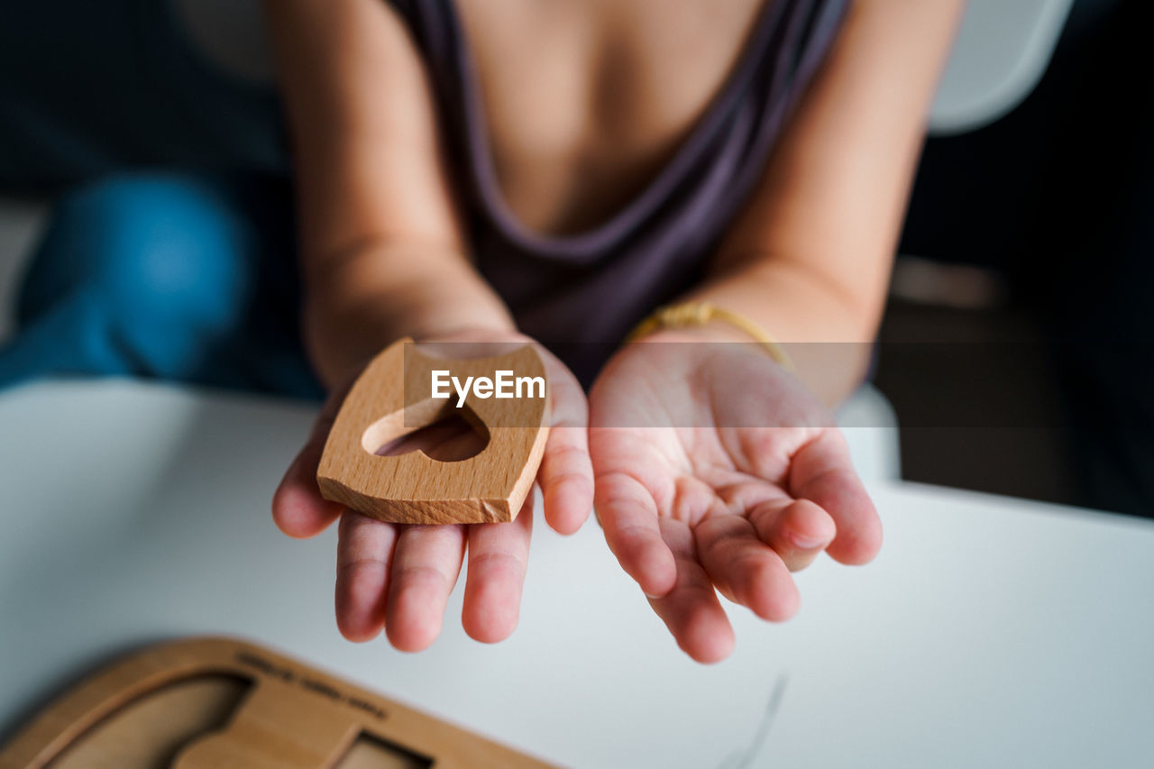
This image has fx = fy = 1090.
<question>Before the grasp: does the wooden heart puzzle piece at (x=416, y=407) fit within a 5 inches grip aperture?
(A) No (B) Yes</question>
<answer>(B) Yes</answer>
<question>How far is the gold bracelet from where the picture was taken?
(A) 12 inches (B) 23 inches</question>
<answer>(A) 12 inches</answer>
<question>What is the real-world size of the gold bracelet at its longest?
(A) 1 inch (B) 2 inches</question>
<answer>(B) 2 inches</answer>
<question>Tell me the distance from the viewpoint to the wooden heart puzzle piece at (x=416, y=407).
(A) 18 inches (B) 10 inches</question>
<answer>(B) 10 inches</answer>
